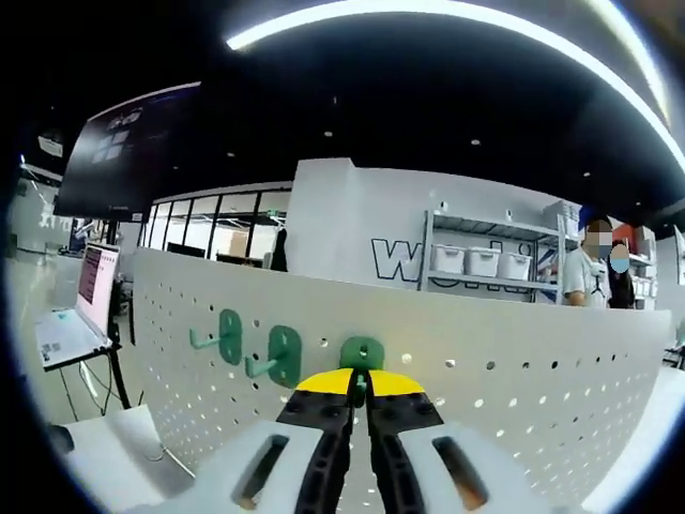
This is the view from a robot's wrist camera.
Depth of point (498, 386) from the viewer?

4.0 inches from the camera.

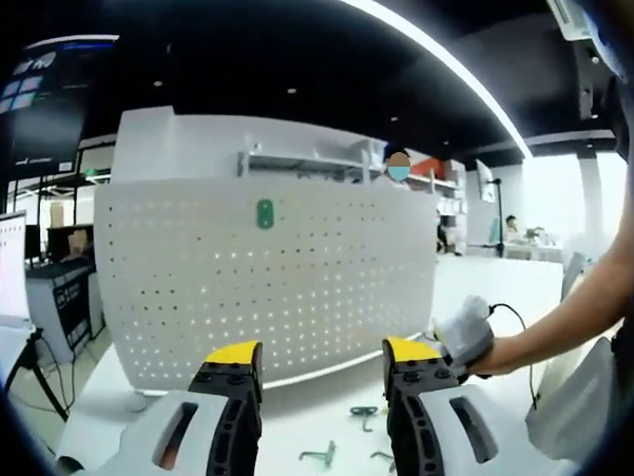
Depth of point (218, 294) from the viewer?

12.3 inches from the camera.

